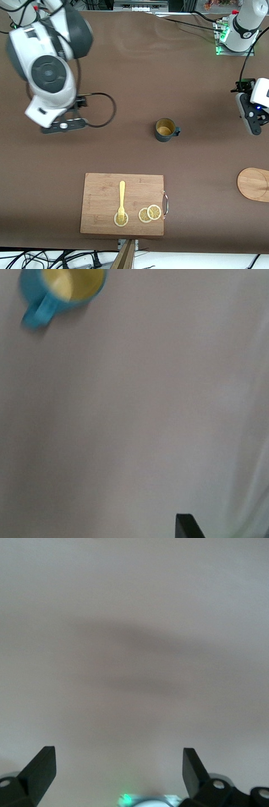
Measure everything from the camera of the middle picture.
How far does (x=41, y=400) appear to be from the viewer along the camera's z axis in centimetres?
43.3

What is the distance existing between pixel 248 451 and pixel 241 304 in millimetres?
281

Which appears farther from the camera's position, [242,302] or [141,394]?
[242,302]

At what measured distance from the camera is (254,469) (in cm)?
67.8

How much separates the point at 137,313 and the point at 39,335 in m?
0.162

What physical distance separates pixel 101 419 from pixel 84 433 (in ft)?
0.108

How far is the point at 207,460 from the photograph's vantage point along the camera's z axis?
1.993 feet

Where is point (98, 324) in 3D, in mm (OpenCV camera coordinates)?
(-53, -115, 472)

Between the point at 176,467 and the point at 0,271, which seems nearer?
the point at 0,271

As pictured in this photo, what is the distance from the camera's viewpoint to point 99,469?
48.8 cm

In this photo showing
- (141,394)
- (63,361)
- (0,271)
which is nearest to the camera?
(0,271)

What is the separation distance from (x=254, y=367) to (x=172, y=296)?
231 mm

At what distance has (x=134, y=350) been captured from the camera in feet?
1.668

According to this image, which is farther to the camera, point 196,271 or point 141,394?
point 196,271

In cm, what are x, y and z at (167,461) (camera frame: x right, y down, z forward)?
(5.4, 9.6, 55.8)

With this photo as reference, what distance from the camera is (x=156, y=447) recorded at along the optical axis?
543mm

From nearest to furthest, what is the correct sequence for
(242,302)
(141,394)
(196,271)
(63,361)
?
(63,361) < (141,394) < (196,271) < (242,302)

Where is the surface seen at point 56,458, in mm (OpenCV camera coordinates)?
(-109, 76, 449)

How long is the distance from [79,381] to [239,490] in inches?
15.66

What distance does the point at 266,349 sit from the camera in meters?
0.678

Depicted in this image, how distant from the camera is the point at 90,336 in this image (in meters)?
0.466

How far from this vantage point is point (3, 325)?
39.9 cm

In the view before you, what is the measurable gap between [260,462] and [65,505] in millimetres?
418
